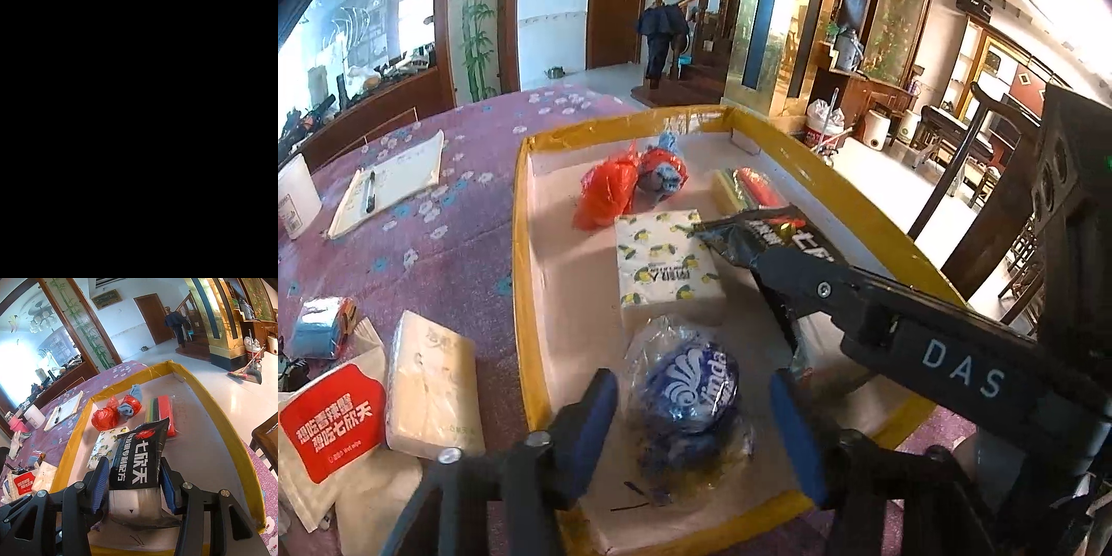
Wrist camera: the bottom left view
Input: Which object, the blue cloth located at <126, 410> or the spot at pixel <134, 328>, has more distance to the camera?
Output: spot at pixel <134, 328>
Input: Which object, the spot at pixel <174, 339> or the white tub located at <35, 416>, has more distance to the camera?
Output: spot at pixel <174, 339>
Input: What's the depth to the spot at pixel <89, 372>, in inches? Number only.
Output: 44.8
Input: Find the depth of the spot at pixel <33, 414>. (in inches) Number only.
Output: 19.2
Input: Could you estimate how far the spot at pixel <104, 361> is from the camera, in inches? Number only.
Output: 50.0
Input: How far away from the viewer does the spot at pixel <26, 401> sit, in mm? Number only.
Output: 1032
